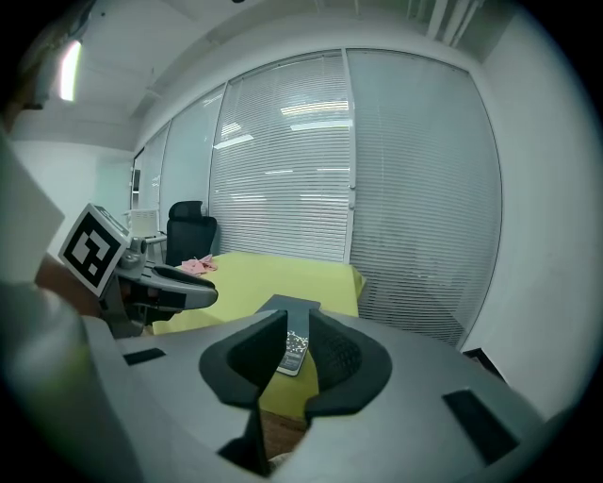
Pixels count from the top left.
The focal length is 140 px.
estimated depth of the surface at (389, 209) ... 68 cm
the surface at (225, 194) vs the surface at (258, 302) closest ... The surface at (258, 302)
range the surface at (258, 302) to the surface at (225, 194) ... 89 cm
